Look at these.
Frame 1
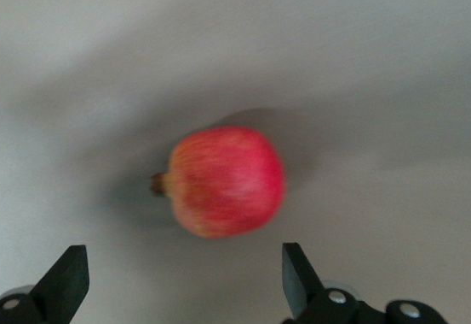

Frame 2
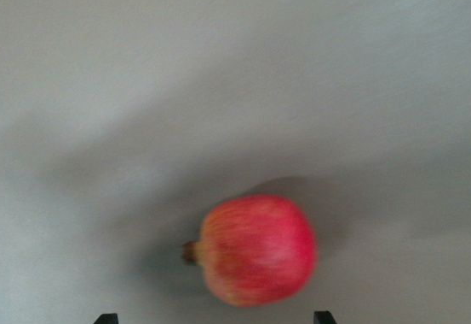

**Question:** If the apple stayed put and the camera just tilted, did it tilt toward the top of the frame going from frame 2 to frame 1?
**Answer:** no

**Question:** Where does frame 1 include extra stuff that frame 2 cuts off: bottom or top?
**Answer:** bottom

